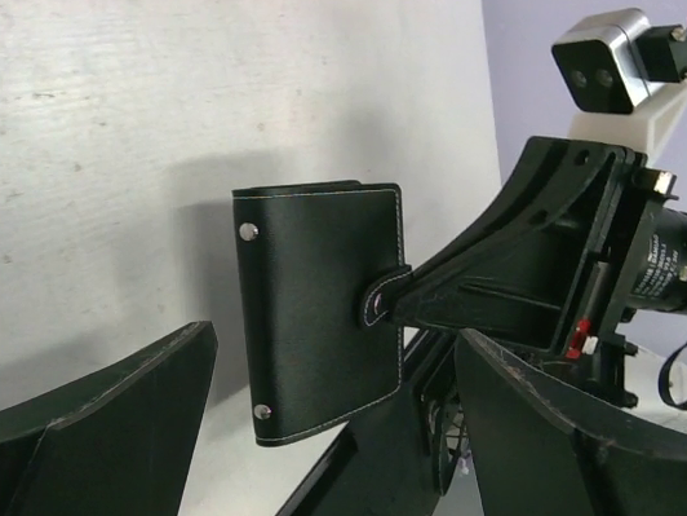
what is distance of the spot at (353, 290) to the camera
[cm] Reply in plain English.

In camera coordinates, the spot at (353, 290) has a depth of 21.8 centimetres.

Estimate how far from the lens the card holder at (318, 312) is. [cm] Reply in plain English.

The distance between the camera and the card holder at (318, 312) comes out to 20.7 centimetres.

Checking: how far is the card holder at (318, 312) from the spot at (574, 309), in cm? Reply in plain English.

Measured point to point, the card holder at (318, 312) and the spot at (574, 309) are 11.9 centimetres apart.

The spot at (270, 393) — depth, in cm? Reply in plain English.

Seen from the camera, the spot at (270, 393) lies at a depth of 19.9 centimetres.

